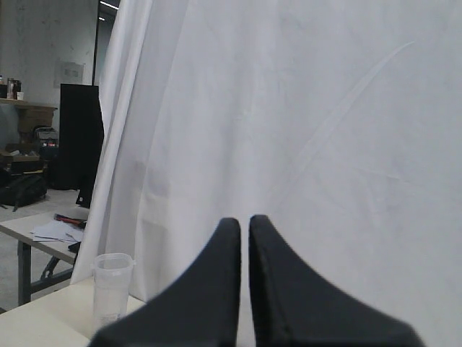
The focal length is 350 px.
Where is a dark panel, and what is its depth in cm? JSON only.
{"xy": [79, 137], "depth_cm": 127.5}
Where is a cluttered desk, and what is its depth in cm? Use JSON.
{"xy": [32, 233], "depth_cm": 124.8}
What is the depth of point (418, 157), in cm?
63.7
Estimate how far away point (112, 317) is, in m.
0.745
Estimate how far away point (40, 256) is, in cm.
182.9
